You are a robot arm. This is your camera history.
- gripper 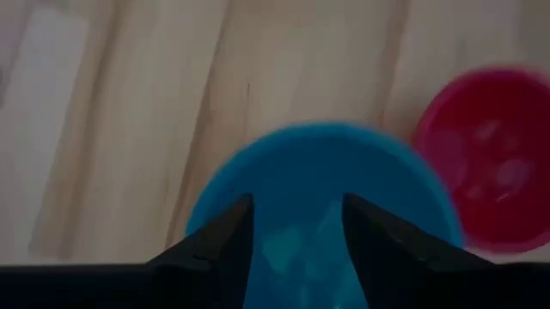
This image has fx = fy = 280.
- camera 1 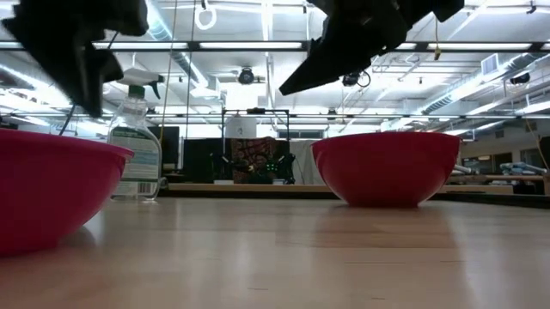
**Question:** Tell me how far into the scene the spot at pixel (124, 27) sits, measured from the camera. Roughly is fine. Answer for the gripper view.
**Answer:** 0.21m.

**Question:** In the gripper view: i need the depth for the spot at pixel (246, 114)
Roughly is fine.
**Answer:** 0.21m.

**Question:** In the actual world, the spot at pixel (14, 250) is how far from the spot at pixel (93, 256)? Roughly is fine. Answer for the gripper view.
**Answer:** 0.06m.

